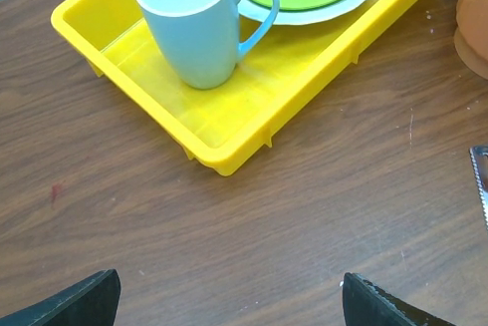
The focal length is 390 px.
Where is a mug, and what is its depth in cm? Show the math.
Pixel: (189, 10)
Edge pixels: (150, 31), (267, 31)
Span in the image = 267 − 150 = 117 px
Actual span ≈ 10.4 cm
Depth = focal length × actual span ÷ span in the image = 390 × 10.4 ÷ 117 = 34.7 cm
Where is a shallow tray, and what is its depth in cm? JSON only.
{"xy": [222, 124], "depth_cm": 38.1}
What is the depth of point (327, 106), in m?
0.378
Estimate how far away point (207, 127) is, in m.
0.381
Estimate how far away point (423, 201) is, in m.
0.336
